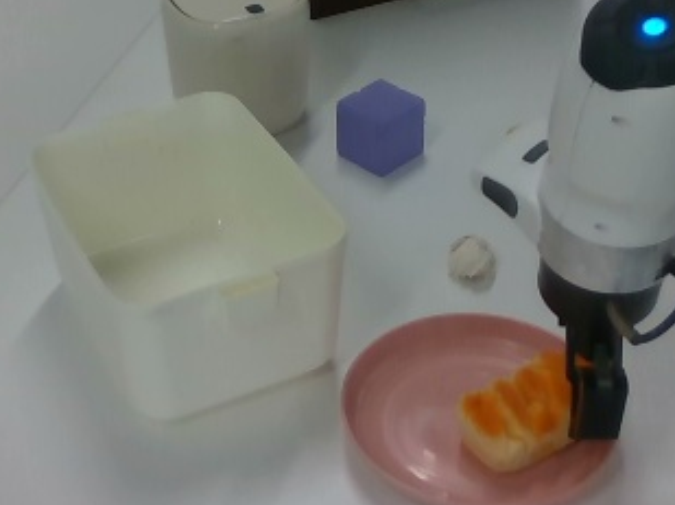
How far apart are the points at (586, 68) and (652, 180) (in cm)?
7.1
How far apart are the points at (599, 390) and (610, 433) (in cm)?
4.8
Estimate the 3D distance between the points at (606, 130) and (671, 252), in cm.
12.1
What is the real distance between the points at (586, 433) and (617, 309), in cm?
10.0
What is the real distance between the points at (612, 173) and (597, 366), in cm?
18.3
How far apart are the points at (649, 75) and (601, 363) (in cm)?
24.4
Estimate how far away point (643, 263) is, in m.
0.75
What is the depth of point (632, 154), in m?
0.68
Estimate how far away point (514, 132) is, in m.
0.83
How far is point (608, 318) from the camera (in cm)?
80.8
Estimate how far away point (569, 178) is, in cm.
72.1
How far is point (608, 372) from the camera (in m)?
0.83
